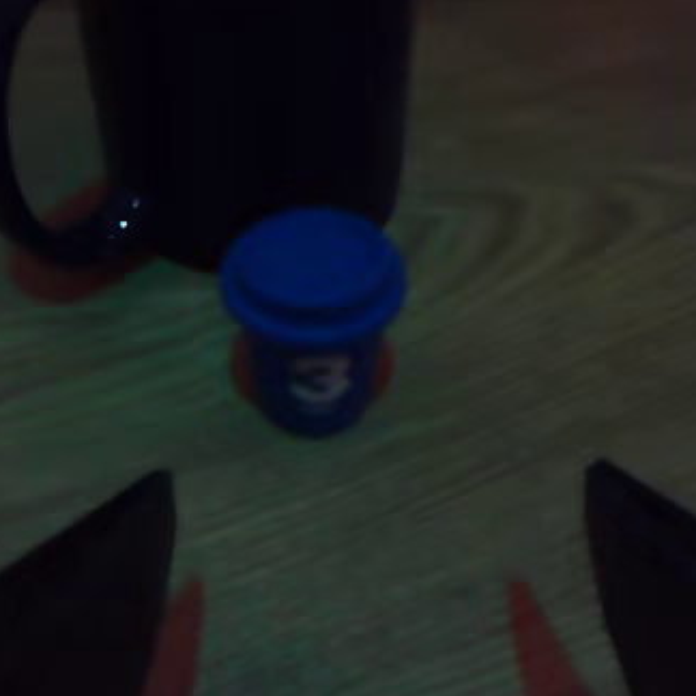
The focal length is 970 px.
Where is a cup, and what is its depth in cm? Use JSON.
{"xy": [314, 278], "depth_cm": 18.2}
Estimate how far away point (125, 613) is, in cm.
10.7
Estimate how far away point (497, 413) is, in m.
0.213
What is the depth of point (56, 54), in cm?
31.9
